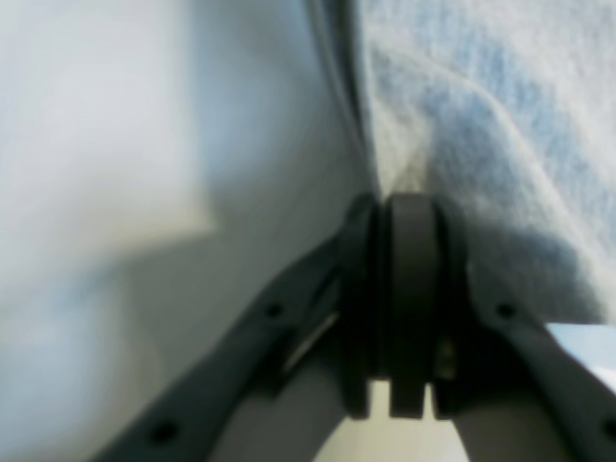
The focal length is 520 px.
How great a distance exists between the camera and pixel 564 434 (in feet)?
0.187

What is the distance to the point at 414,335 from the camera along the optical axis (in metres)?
0.089

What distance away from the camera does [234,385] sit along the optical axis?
0.069 m

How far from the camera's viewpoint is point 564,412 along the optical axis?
0.059 metres

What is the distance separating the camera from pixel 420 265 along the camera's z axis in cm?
8.9

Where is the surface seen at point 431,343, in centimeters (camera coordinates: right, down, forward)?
(2.2, 2.0, 9.0)

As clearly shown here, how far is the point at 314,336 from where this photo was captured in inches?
3.18

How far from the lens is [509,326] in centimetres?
7.6

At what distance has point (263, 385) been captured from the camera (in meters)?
0.072

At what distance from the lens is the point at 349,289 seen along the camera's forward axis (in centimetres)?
8.9

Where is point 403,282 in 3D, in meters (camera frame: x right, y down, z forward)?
(0.017, 0.009, 0.089)
